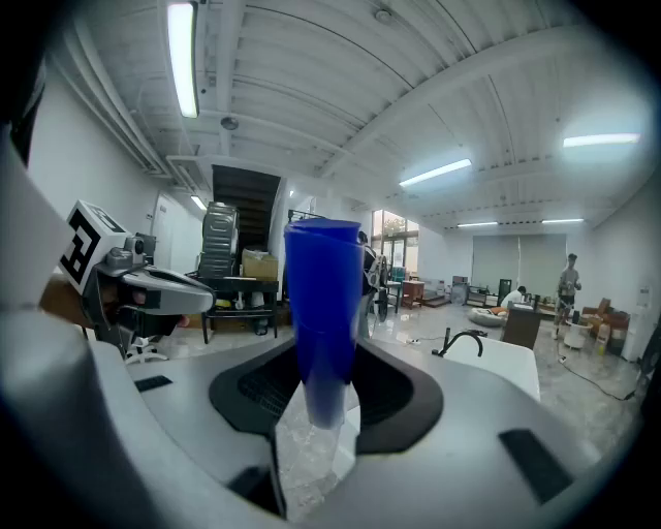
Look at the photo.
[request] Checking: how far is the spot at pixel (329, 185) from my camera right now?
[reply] 9.4 ft
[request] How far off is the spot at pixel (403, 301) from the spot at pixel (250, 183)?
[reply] 16.0 ft
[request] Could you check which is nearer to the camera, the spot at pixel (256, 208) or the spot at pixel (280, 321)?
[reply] the spot at pixel (280, 321)
